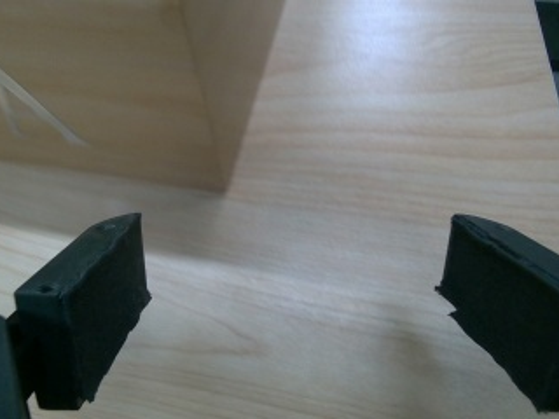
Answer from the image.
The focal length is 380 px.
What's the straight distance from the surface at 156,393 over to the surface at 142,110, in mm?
83mm
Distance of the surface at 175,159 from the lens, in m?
0.130m
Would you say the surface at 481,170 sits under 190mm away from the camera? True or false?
True
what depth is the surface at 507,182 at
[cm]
14.2cm
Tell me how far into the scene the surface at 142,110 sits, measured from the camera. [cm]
11.3cm
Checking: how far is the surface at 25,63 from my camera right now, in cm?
10.4cm
